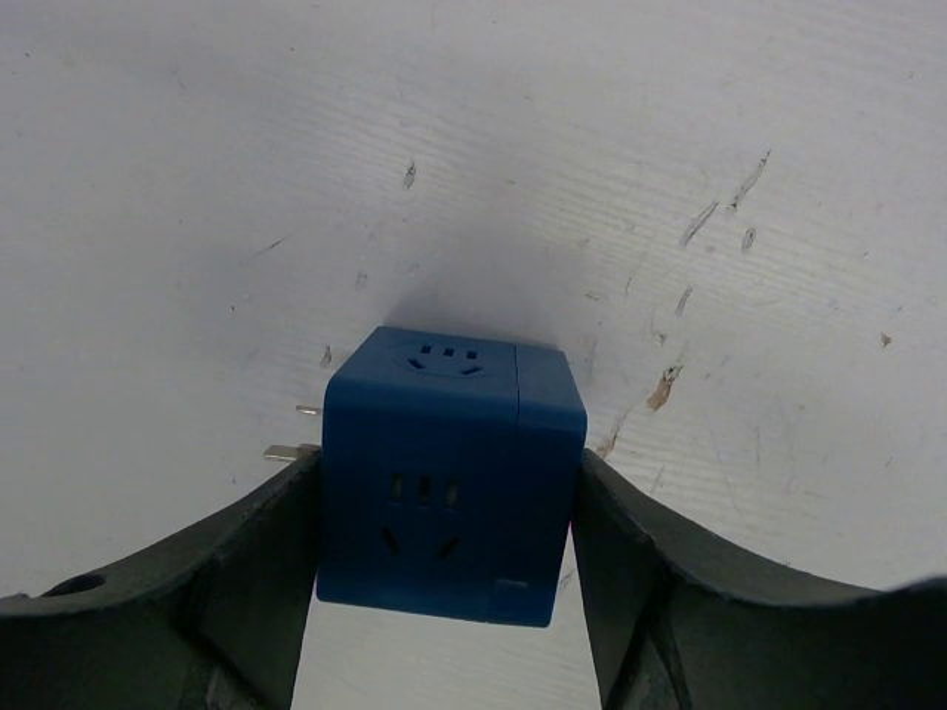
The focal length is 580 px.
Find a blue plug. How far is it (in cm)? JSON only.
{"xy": [455, 435], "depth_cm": 12.5}
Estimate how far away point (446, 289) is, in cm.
17.6
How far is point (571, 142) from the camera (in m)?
0.163
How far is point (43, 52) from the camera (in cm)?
16.2
